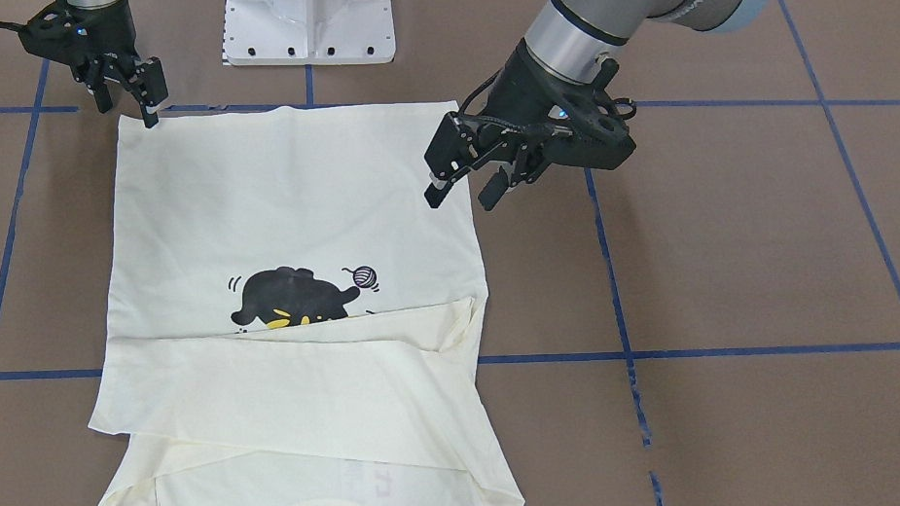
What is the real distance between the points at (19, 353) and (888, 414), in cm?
108.3
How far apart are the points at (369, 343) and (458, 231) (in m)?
0.209
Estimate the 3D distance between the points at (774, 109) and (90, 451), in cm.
108.8
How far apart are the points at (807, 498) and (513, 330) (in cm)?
38.9
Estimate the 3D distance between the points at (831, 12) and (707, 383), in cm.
73.5
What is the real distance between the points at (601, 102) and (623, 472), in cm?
45.8
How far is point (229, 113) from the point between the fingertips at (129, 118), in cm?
13.9
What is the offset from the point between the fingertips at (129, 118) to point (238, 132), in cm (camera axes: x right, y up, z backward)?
15.3, -1.8, -1.1
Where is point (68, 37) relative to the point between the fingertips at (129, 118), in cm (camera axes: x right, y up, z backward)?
-1.1, 5.2, 17.5
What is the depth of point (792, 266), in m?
0.925
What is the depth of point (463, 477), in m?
0.782
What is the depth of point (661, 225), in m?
0.942
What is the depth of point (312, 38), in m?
1.005
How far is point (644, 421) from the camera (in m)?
0.819
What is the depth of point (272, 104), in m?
0.996
